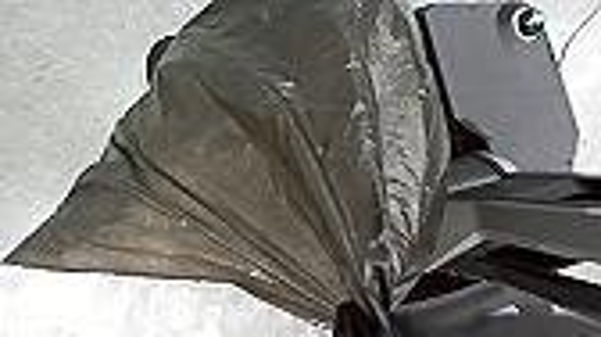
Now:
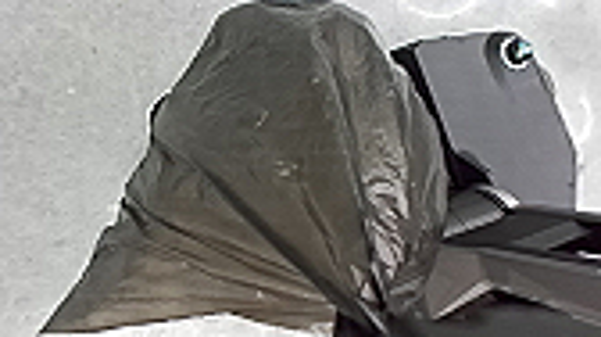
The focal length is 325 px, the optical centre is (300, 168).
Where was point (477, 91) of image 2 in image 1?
[485, 61]
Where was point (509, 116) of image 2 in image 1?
[515, 89]
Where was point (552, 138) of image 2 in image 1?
[556, 113]
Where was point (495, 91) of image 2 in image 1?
[503, 62]
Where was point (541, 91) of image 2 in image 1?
[550, 68]
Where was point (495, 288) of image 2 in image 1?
[489, 240]
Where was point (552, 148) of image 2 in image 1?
[555, 124]
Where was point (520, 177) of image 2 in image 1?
[520, 150]
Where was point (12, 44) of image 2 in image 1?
out of view
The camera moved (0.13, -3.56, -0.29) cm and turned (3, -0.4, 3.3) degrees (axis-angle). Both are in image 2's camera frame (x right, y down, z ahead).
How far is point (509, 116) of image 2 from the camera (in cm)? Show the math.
In image 1: (515, 89)
Lens distortion: small
With the camera's turn undone = (515, 89) rotated by (-3, 0.4, -3.3) degrees = (511, 94)
Disparity in y = 94 - 116 = -22 px
Pixels from centre = 94 - 168 = -74 px
Depth = (focal length * move down - pixels from centre * move ahead) / disparity = (325 * (-3.56) - (-74) * (-0.29)) / (-22) = (-1157 - 21.46) / (-22) = -1178.46 / (-22) = 53.6 cm
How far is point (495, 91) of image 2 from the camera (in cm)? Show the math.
In image 1: (503, 62)
Lens distortion: small
With the camera's turn undone = (503, 62) rotated by (-3, 0.4, -3.3) degrees = (497, 69)
Disparity in y = 69 - 91 = -22 px
Pixels from centre = 69 - 168 = -99 px
Depth = (focal length * move down - pixels from centre * move ahead) / disparity = (325 * (-3.56) - (-99) * (-0.29)) / (-22) = (-1157 - 28.71) / (-22) = -1185.71 / (-22) = 53.9 cm
